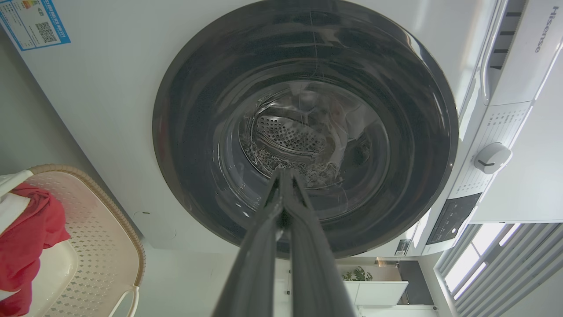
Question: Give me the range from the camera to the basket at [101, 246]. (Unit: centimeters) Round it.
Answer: Depth: 42 cm.

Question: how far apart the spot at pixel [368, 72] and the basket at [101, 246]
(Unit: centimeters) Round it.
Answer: ~58 cm

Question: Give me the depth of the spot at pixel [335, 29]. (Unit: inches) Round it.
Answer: It's about 10 in away.

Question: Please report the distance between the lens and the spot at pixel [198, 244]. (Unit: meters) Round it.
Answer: Roughly 0.62 m from the viewpoint.

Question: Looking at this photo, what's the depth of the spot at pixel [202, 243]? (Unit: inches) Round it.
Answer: Close to 24 in.

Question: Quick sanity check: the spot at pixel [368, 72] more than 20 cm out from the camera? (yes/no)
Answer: yes

